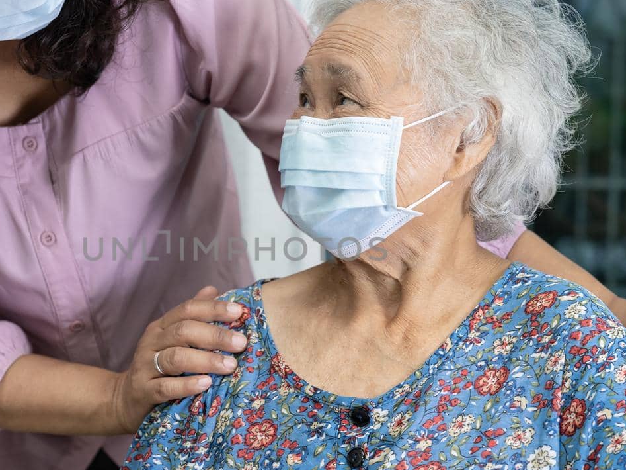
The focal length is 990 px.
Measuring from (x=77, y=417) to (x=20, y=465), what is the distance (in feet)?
0.94

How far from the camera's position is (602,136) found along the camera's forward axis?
292 centimetres

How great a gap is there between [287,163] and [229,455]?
43cm

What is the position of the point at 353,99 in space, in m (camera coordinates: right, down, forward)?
(0.06, -0.19, 1.40)

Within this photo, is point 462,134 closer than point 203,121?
Yes

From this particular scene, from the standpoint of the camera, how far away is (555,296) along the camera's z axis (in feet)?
4.49

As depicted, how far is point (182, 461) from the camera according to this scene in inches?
57.1

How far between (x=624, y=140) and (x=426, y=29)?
167cm

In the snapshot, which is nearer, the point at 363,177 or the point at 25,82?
the point at 363,177

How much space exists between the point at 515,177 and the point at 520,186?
0.03 metres

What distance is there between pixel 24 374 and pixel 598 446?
863 mm

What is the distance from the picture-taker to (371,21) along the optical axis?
4.65ft

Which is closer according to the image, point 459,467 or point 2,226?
point 459,467

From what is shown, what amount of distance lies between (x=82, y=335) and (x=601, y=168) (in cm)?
179

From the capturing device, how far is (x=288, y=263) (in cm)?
266

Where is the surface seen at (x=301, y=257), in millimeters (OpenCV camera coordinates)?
(-29, 57, 2464)

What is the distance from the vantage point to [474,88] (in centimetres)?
141

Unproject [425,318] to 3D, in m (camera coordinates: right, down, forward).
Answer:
(0.16, 0.12, 1.43)

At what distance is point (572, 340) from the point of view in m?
1.30

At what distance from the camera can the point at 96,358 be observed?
171 centimetres

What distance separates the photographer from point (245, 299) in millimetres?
1543
